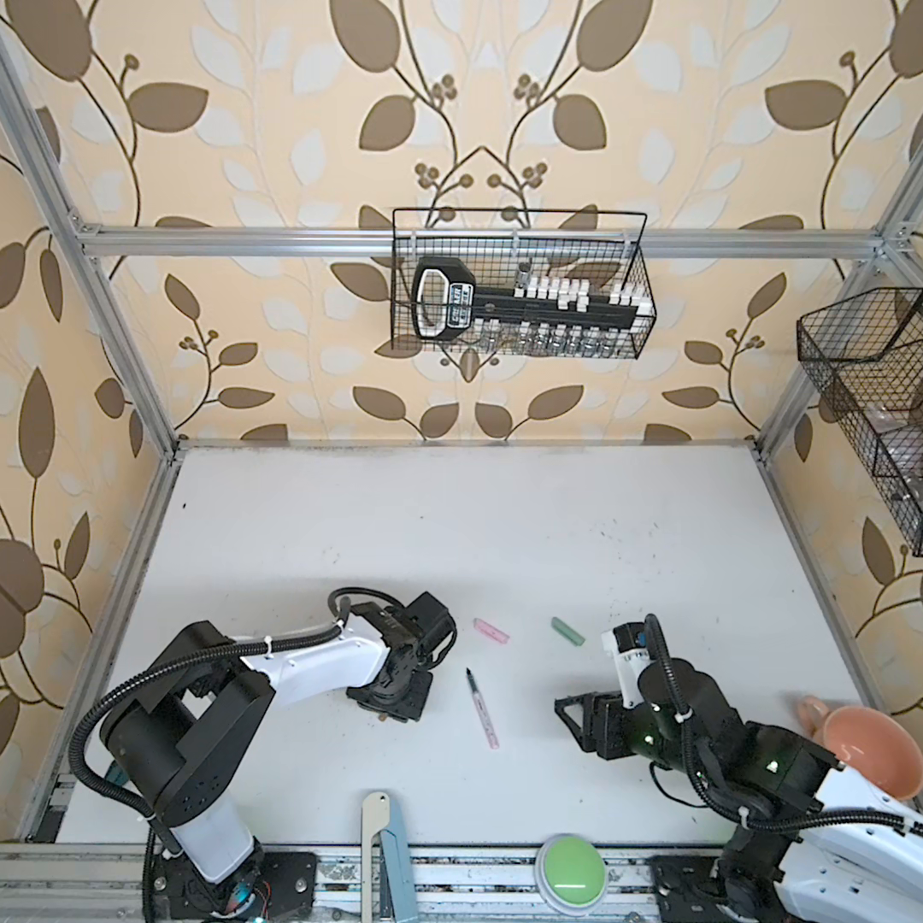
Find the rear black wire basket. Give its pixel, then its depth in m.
(466, 284), 0.825 m
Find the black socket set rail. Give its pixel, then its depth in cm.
(447, 300), 84.7 cm
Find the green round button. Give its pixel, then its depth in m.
(570, 877), 0.741 m
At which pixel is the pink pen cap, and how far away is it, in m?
(488, 629), 0.966 m
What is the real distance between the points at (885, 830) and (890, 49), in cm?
86.9
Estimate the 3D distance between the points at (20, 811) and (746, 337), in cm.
131.8
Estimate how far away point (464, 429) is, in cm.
123.5
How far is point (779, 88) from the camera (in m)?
0.785
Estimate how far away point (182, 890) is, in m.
0.747
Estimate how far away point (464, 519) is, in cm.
110.5
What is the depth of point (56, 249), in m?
0.923
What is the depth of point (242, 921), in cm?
72.1
